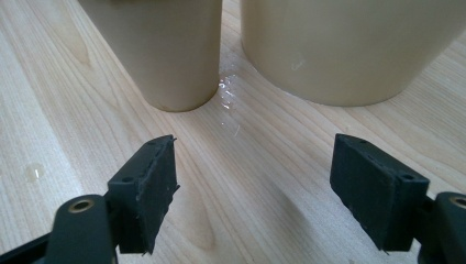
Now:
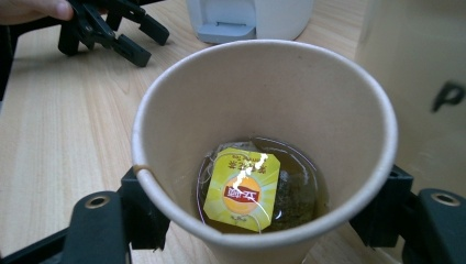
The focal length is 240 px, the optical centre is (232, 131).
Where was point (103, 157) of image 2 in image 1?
[15, 41]
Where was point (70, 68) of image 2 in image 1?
out of view
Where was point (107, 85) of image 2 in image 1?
out of view
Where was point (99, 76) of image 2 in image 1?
out of view
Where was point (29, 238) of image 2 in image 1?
out of view
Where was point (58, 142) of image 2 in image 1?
out of view
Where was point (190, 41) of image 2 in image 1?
out of view
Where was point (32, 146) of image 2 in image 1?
out of view
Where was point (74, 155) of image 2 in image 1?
out of view
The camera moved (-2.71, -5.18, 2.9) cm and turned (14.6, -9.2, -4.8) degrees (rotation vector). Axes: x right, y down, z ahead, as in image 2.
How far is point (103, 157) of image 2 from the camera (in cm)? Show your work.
Match in image 1: (15, 41)
Lens distortion: small
Corrected for the turn = (15, 41) rotated by (-14.6, 9.2, 4.8) degrees = (91, 99)
Shift in y = 99 - 157 = -58 px
Pixels from centre = 99 - 131 = -32 px
Depth = (focal length * move down - pixels from centre * move ahead) / shift = (240 * (-5.18) - (-32) * 2.9) / (-58) = (-1243.2 - (-92.8)) / (-58) = -1150.4 / (-58) = 19.8 cm
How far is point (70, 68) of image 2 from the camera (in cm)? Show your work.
Match in image 1: out of view, so can't triangulate
Depth ~ 31.3 cm
